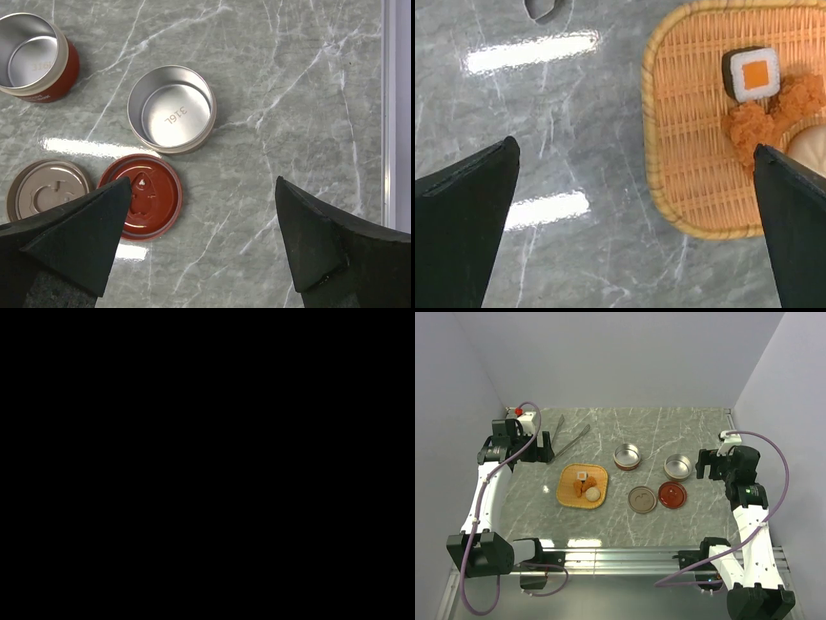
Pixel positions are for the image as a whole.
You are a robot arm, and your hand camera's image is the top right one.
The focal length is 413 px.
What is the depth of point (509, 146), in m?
0.144
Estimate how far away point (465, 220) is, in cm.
10.9
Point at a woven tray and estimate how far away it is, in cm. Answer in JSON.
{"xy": [663, 58], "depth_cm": 33.1}
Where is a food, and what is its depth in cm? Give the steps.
Pixel: (779, 111)
Opposite edges: (733, 148), (816, 74)
Size in pixels = √((816 - 733)² + (148 - 74)²) = 111 px
Actual size ≈ 9.0 cm
Depth = focal length × actual size / size in pixels = 413 × 9.0 / 111 = 33.5 cm
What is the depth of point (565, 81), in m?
0.341
